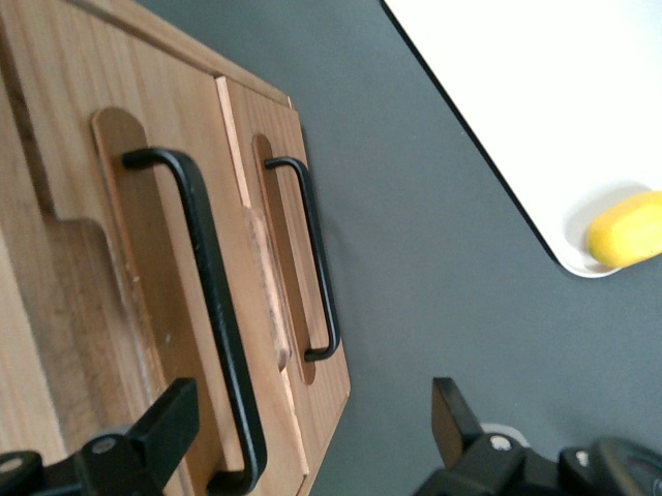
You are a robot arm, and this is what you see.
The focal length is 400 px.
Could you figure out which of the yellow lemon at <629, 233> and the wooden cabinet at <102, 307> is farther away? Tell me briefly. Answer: the yellow lemon
